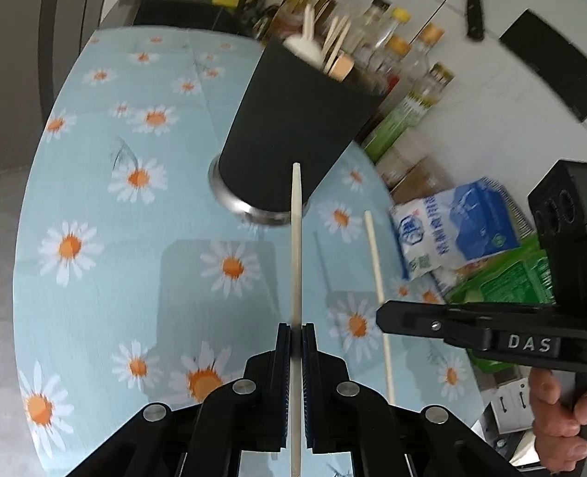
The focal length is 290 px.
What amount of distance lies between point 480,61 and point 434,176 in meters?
0.22

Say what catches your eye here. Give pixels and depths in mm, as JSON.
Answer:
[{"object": "blue-and-white salt bag", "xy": [454, 229], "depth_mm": 339}, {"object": "pale chopstick", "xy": [296, 248], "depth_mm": 136}, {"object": "black utensil cup", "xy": [291, 128], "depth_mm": 208}, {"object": "daisy-print tablecloth", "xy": [88, 183], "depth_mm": 224}]

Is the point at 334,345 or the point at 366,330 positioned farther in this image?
the point at 366,330

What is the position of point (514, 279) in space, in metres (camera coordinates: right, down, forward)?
(0.279, 0.045, 0.280)

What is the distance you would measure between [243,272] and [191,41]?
533mm

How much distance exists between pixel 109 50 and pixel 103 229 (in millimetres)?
411

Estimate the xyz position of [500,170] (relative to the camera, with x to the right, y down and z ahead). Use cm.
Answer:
(29.3, -10.4, 32.2)

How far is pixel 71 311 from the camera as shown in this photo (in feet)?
0.54

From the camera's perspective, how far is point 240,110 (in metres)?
0.23

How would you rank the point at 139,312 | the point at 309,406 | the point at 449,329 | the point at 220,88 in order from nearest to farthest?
the point at 309,406
the point at 449,329
the point at 139,312
the point at 220,88

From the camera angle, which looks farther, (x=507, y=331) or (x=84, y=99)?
(x=84, y=99)

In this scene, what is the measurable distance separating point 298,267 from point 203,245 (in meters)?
0.14

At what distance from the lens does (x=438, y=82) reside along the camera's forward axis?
1.113 feet

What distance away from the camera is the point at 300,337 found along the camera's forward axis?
0.12m

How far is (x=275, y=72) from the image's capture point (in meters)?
0.18

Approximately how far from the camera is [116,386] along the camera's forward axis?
0.499ft

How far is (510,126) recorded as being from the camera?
0.30 metres

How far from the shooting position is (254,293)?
0.795 feet
